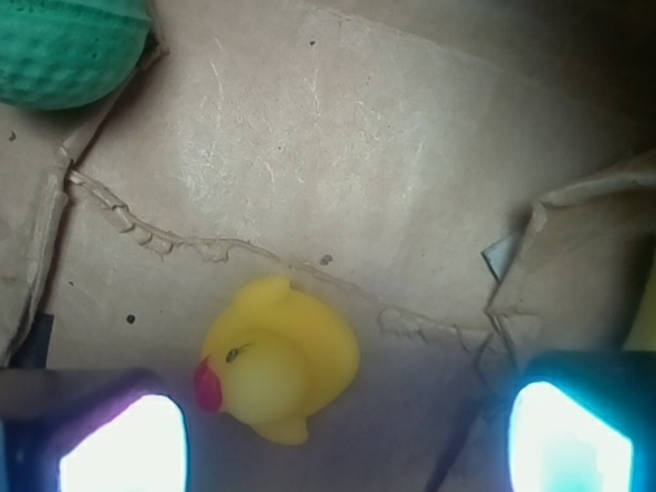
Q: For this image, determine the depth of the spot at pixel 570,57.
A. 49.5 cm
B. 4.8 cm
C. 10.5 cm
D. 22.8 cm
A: C
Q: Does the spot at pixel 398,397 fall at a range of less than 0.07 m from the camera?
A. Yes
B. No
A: B
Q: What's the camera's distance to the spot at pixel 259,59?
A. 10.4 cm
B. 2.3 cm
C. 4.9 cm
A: A
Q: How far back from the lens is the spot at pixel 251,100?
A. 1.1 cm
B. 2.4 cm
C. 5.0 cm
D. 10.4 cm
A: D
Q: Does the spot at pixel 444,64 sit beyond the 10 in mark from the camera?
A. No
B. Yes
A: A
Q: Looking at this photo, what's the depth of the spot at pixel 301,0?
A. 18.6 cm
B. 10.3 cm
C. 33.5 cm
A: B
